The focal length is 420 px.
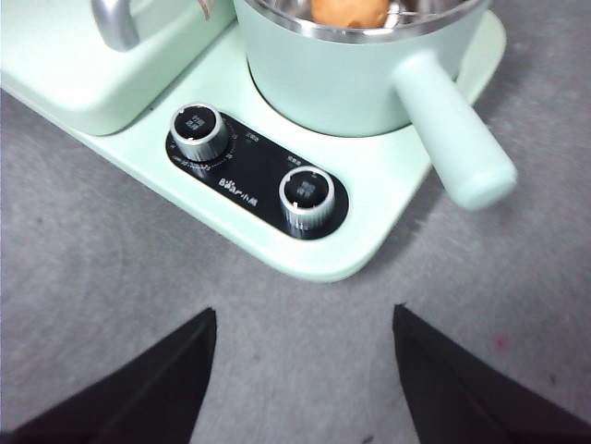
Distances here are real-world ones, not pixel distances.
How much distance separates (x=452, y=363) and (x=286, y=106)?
222mm

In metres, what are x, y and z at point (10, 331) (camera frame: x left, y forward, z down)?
(0.206, 0.293, 0.078)

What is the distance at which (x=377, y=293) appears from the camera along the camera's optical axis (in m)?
0.295

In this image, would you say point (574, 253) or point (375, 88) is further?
point (574, 253)

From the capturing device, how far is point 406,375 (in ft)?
0.353

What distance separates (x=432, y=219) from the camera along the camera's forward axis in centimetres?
31.6

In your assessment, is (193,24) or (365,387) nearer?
(365,387)

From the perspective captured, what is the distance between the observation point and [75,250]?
0.317 metres

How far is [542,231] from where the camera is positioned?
1.011 feet

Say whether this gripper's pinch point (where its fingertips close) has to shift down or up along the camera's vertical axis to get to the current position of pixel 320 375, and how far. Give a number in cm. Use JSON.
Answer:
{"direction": "down", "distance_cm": 7.2}

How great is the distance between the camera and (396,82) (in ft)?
0.750

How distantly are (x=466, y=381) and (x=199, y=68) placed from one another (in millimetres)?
293

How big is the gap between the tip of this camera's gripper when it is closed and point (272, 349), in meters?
0.170

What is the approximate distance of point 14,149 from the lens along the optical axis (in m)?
0.357

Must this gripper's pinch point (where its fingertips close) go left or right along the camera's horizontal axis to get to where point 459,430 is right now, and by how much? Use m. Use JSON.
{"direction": "right", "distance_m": 0.029}

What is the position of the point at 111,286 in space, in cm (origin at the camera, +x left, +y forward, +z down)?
(13.9, 30.4, 4.8)

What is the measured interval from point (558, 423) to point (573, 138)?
0.341 meters

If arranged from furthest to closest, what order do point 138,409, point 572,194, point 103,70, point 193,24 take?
point 572,194 → point 193,24 → point 103,70 → point 138,409

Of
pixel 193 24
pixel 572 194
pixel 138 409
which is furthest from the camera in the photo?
pixel 572 194

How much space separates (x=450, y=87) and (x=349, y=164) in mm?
80

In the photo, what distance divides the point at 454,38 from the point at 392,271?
6.13 inches

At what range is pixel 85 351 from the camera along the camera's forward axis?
28.6 cm

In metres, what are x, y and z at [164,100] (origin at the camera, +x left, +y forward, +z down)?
(0.099, 0.300, -0.086)

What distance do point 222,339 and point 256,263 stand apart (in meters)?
0.058

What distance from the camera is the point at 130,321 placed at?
29.3 cm

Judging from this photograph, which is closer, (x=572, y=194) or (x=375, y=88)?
(x=375, y=88)

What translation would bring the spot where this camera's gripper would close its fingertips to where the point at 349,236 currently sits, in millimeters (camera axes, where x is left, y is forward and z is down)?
(-27, 130, -20)
